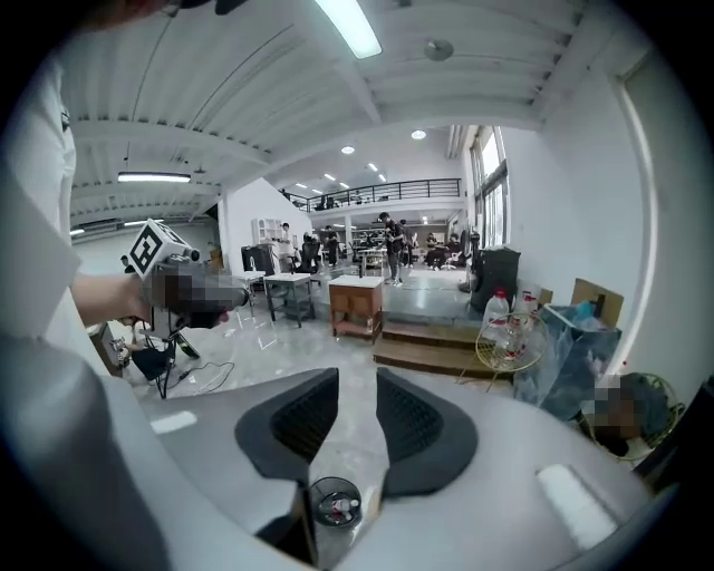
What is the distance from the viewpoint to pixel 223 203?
3.161 metres

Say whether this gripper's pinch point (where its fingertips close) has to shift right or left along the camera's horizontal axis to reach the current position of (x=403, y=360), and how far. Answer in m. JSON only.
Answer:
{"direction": "right", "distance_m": 0.462}

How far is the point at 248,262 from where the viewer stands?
136.50 inches

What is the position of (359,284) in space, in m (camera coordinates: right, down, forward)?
(0.013, -0.039, 1.949)

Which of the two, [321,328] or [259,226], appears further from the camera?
[259,226]

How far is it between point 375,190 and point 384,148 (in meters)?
1.797

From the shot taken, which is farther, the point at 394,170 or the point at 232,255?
the point at 394,170

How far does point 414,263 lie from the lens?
5933 millimetres

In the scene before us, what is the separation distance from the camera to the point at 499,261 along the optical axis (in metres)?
1.831

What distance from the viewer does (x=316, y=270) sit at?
12.254ft

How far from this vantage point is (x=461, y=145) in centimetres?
449.6

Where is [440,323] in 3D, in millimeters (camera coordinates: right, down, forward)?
(1053, 462, 2043)

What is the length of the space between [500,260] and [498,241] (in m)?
2.310

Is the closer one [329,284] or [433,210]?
[329,284]

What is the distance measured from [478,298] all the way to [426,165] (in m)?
6.432

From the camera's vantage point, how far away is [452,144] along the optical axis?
4588 millimetres

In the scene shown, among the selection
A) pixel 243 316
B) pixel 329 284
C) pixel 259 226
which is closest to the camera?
pixel 329 284

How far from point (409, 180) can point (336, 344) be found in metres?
7.159

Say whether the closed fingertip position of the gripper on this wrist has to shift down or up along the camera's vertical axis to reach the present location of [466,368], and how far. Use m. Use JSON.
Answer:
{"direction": "down", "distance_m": 0.725}

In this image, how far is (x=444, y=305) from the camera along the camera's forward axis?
243.9 centimetres

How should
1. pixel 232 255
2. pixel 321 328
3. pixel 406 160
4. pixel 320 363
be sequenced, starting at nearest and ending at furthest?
pixel 320 363, pixel 321 328, pixel 232 255, pixel 406 160

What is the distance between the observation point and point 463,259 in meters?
5.483

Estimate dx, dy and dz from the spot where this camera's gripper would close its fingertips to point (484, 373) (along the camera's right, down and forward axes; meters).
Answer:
(1.224, 0.766, 1.204)

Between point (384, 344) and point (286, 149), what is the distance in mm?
3255

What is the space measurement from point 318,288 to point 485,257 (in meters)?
3.165

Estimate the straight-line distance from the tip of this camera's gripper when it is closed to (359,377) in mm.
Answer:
1674

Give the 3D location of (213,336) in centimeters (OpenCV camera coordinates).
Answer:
(-237.4, 78.5, 221.5)
